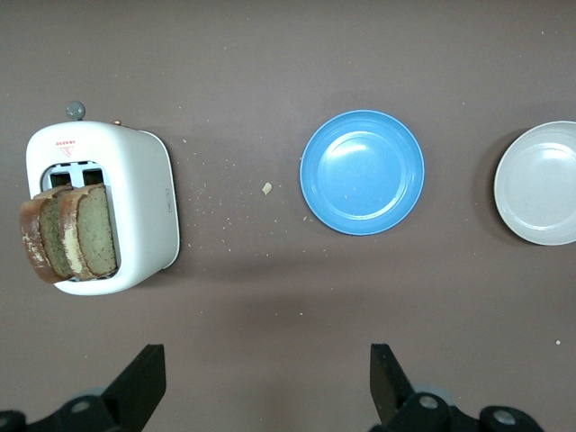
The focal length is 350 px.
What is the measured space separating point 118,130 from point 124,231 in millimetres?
130

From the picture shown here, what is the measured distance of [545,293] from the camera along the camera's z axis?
598 millimetres

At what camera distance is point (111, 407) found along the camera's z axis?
111 mm

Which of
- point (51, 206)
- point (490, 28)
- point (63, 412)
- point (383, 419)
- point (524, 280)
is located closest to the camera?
point (63, 412)

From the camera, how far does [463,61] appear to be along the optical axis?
1.825ft

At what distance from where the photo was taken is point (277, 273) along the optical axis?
1.987 feet

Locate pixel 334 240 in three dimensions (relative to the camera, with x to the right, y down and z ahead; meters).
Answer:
(0.074, 0.036, 0.597)

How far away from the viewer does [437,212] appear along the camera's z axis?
1.925 feet

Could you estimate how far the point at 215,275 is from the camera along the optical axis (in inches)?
23.98

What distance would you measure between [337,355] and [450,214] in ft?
1.032

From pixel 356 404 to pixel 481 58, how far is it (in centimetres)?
63.1

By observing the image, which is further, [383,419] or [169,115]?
[169,115]

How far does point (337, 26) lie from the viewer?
55.4 centimetres

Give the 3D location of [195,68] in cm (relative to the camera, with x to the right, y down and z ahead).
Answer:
(-15.5, -24.7, 56.6)

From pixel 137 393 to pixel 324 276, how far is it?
496 millimetres

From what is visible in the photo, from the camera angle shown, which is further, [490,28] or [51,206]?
[490,28]

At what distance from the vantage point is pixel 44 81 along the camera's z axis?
1.884ft

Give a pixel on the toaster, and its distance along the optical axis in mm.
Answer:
(148, 207), 477 mm
